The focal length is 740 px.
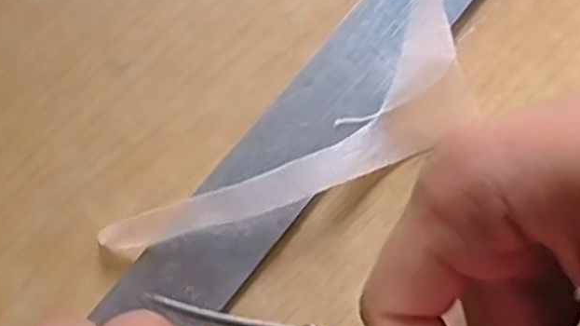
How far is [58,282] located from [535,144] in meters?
0.14

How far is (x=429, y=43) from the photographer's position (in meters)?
0.24

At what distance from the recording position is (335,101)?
0.795 ft

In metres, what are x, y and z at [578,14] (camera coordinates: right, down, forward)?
(0.096, -0.050, 0.263)

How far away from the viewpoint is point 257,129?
23.7cm

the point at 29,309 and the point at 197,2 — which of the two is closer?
the point at 29,309

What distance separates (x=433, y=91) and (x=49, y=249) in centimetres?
13.0

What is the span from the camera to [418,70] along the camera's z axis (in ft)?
0.78

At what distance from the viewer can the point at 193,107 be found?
23.9cm

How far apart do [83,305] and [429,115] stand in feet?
0.40

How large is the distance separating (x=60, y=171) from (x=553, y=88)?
0.533 feet

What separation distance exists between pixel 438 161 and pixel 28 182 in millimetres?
128

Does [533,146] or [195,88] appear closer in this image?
[533,146]

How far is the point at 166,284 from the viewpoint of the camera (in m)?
0.22

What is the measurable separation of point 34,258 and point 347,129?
106 mm

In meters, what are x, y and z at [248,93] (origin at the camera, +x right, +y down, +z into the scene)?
(-0.014, -0.023, 0.243)

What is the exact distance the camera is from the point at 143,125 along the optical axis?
236 mm

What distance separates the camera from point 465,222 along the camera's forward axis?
0.547 ft

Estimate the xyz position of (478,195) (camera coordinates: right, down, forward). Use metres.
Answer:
(0.040, 0.007, 0.165)

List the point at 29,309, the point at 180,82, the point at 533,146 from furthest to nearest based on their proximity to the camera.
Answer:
1. the point at 180,82
2. the point at 29,309
3. the point at 533,146

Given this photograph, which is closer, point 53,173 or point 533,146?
point 533,146

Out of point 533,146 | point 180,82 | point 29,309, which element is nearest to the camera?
point 533,146

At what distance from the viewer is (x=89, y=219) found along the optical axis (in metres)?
0.23
